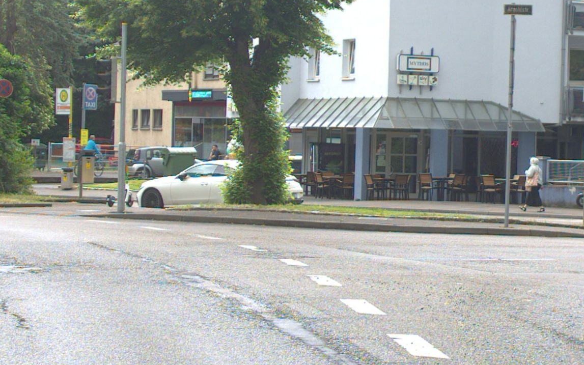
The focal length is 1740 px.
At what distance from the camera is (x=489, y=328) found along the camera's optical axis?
14528 mm

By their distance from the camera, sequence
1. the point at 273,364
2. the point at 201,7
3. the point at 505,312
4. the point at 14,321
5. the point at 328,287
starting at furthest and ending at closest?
the point at 201,7 > the point at 328,287 > the point at 505,312 > the point at 14,321 > the point at 273,364

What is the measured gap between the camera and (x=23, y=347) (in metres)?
12.6

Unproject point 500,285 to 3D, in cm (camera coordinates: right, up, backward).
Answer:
(232, -114, -1942)

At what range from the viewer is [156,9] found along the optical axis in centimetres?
3833

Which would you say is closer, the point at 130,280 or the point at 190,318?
the point at 190,318

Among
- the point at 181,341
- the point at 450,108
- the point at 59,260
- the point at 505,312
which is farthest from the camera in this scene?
the point at 450,108

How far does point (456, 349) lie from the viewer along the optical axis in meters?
12.9

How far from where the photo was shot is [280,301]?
54.0 feet

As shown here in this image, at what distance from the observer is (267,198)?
3881cm

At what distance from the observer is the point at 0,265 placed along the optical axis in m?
20.5

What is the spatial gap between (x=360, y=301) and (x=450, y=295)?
1601mm

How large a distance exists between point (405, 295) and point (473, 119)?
4010 centimetres

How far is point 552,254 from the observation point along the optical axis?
85.7 feet

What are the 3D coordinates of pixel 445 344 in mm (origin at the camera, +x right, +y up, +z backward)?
(1174, -1227, -13280)

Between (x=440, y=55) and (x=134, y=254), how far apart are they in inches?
1369

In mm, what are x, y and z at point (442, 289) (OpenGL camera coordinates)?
(1603, -1135, -18594)

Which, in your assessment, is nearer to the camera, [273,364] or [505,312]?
[273,364]

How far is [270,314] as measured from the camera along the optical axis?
50.8 ft

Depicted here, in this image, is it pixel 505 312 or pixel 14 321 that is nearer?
pixel 14 321

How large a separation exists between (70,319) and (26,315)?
0.49 metres

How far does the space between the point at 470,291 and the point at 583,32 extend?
1604 inches

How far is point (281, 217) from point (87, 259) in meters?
12.5
